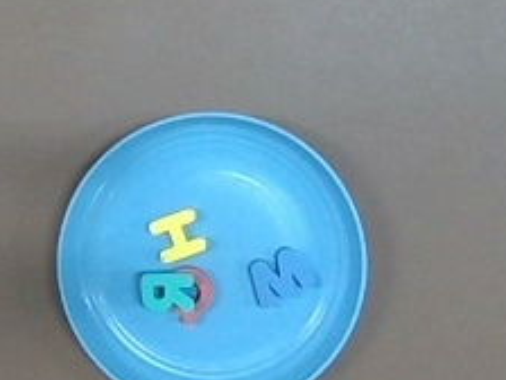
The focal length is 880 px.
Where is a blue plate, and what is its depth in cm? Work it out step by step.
Position in the image: (211, 240)
Opposite edges: (57, 264), (367, 264)
Size in pixels = 367 − 57 = 310 px
True size ≈ 19.8 cm
Distance from the camera = focal length × true size ÷ size in pixels = 880 × 19.8 ÷ 310 = 56.2 cm
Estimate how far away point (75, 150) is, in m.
0.58
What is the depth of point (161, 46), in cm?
57.2
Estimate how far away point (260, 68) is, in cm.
56.9
